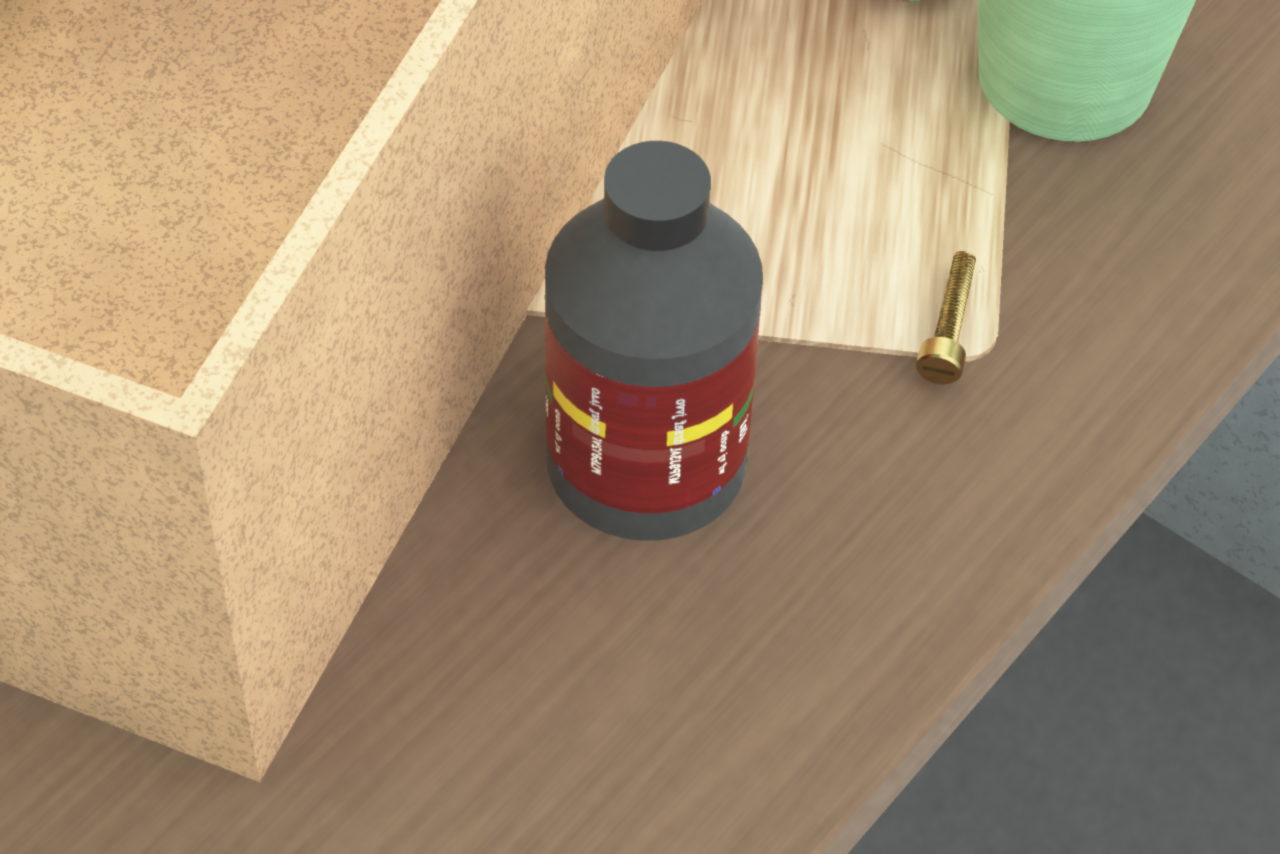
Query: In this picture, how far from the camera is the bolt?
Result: I'd estimate 87.1 cm.
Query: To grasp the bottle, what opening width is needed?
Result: Around 6.2 cm across.
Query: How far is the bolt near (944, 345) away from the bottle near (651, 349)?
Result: The distance is about 13.8 cm.
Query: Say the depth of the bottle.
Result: Estimated at 77.0 cm.
